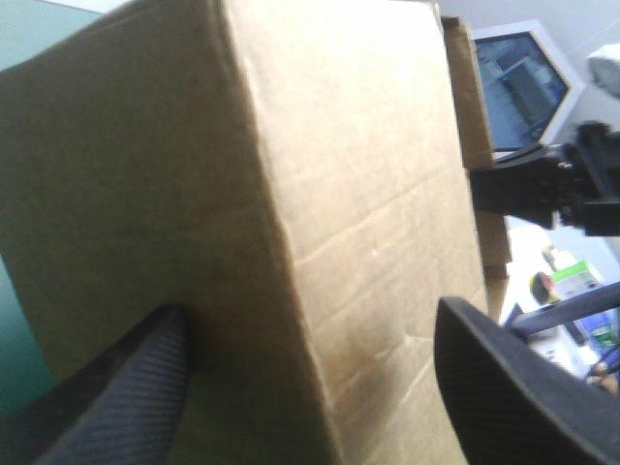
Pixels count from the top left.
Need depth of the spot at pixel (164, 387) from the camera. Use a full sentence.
The picture puts the spot at pixel (164, 387) at a depth of 0.102 m.

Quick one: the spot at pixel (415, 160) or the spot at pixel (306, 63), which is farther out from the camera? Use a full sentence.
In this photo, of the spot at pixel (306, 63) and the spot at pixel (415, 160), the more distant one is the spot at pixel (415, 160).

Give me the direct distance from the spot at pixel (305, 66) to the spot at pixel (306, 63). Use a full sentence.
From the spot at pixel (305, 66) to the spot at pixel (306, 63) it is 0.001 m.

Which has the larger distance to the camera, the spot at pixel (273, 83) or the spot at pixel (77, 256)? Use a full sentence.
Seen from the camera, of the spot at pixel (273, 83) and the spot at pixel (77, 256) the further one is the spot at pixel (77, 256).

